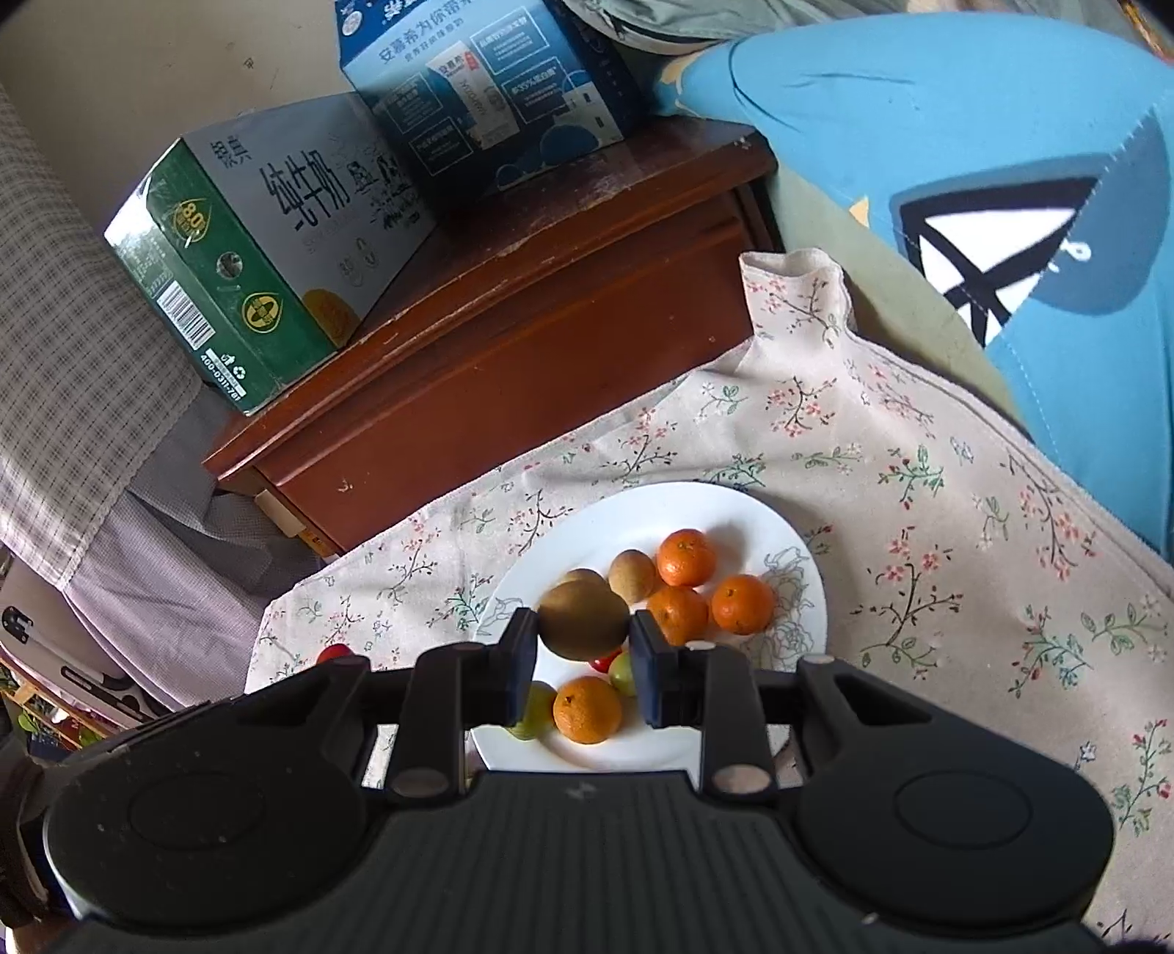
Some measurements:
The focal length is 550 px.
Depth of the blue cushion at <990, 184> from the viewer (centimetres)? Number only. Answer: 11.2
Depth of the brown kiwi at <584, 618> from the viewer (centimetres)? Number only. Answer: 13.8
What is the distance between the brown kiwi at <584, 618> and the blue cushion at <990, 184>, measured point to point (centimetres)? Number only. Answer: 18.2
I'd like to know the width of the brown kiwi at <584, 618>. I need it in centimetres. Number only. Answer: 2.3
